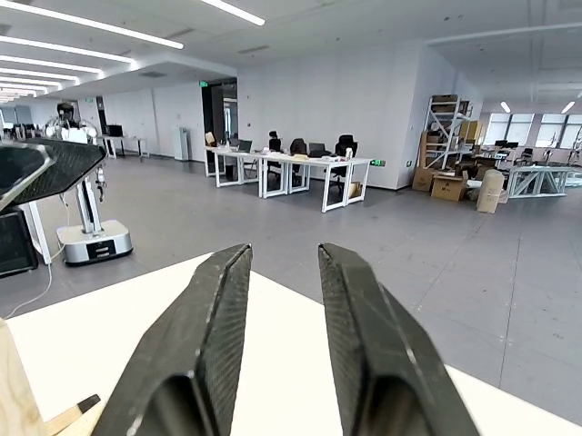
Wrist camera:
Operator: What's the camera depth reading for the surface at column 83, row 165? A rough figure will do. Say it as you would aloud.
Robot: sixteen centimetres
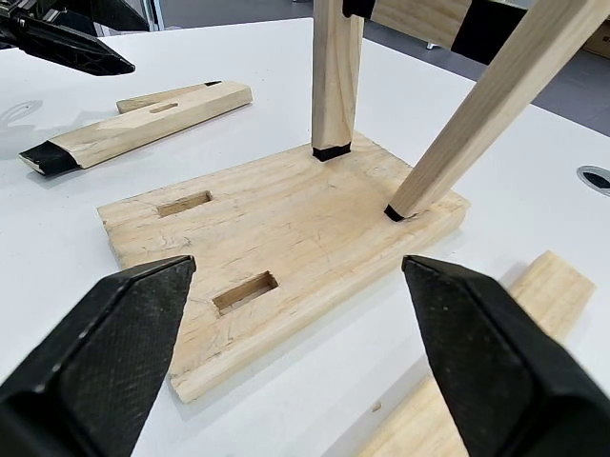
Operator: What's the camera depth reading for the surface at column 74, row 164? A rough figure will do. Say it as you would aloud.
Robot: twenty-six centimetres
